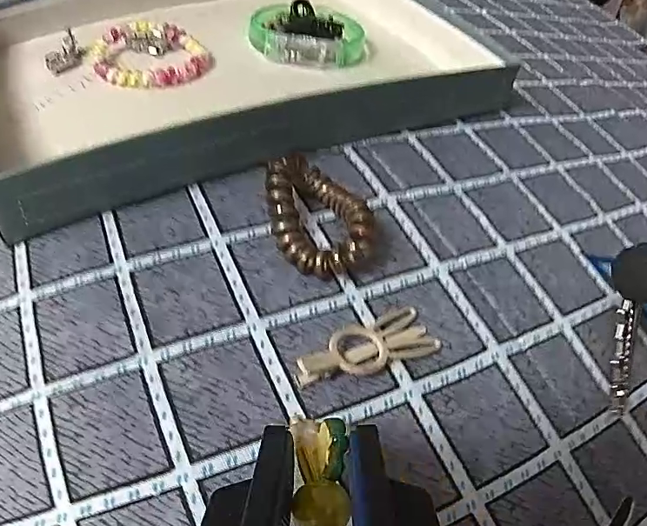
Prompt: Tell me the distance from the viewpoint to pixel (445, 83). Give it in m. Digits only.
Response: 0.270

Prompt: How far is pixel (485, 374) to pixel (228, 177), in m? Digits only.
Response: 0.138

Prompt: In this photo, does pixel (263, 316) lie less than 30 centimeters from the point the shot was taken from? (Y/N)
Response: Y

